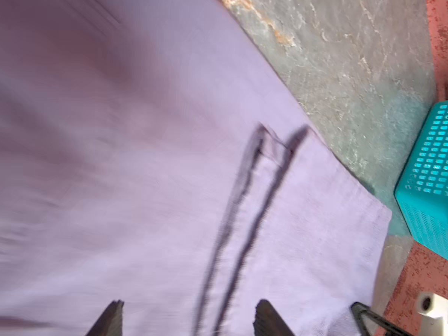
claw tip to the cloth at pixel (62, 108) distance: 0.109 metres
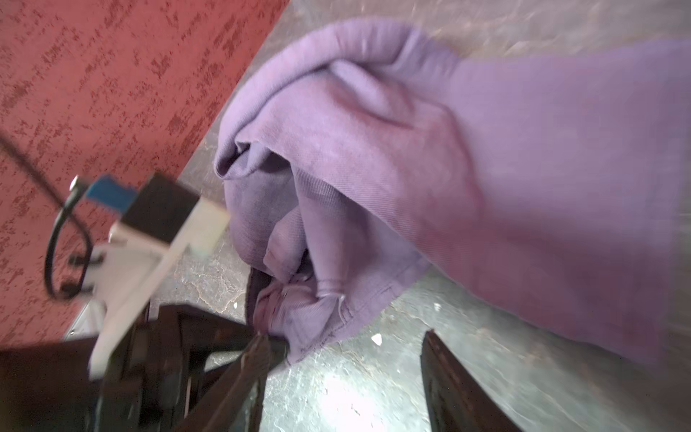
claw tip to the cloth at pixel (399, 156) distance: 0.131 metres
